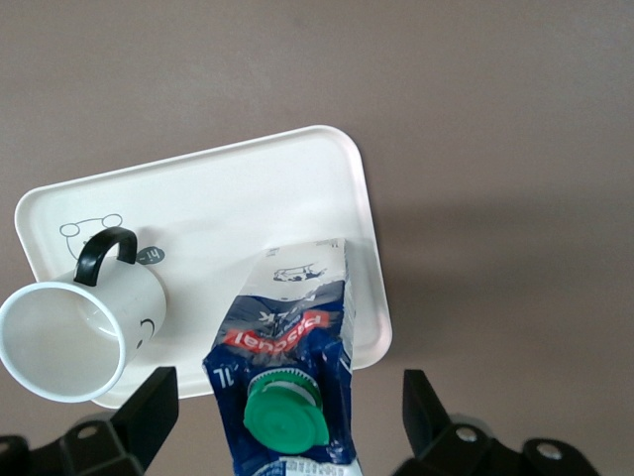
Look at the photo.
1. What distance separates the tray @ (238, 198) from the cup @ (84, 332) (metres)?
~0.188 m
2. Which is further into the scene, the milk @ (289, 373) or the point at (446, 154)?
The point at (446, 154)
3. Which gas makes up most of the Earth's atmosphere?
Nitrogen
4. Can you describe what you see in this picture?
A white mug with a black handle and a blue and white carton with a green cap are on a white tray on a plain brownish-grey surface, with two black gripper fingers at the bottom edge.
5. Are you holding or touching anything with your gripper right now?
No, my gripper is open and doesn't seem to be holding anything.
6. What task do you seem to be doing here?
I seem to be reaching for a carton beside a mug on a tray, perhaps to pick it up.
